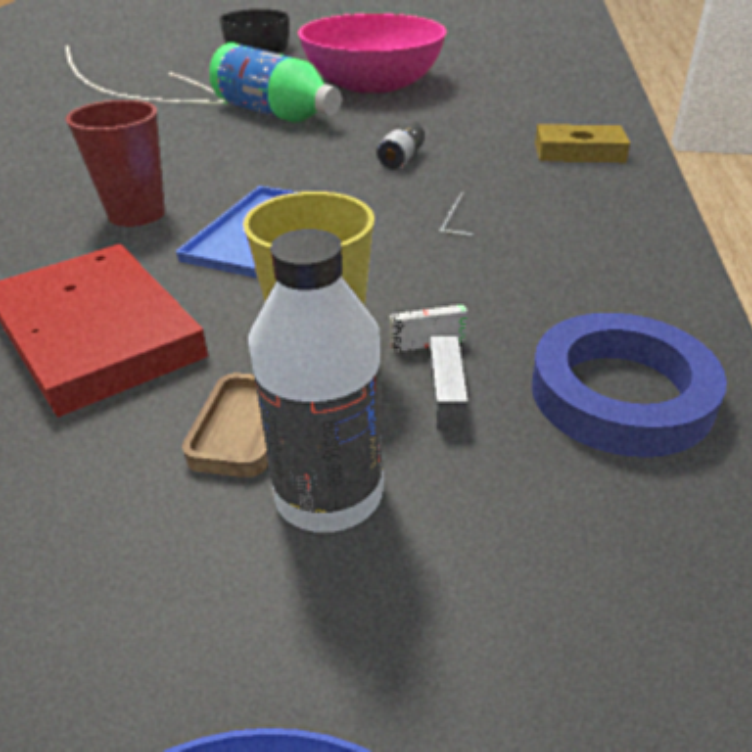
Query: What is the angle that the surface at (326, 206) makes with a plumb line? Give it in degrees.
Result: Roughly 7°
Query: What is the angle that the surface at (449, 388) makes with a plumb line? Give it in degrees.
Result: Roughly 90°
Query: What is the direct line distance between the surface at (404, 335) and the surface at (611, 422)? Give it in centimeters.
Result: Roughly 15 cm
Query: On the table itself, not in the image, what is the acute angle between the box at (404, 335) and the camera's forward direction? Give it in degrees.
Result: Roughly 79°
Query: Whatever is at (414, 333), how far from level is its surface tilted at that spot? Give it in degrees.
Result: Roughly 90°
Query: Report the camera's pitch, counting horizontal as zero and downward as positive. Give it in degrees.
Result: Roughly 39°
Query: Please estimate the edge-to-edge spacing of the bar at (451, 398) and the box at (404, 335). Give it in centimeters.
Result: Roughly 2 cm
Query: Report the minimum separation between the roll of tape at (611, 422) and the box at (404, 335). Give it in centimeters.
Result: Roughly 5 cm
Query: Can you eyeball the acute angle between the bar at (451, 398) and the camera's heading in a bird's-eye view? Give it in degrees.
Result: Roughly 1°
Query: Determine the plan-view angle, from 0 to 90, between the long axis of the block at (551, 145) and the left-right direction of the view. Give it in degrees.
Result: Roughly 4°
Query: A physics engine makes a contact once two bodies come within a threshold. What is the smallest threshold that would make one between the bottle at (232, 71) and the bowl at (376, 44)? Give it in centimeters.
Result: Roughly 4 cm
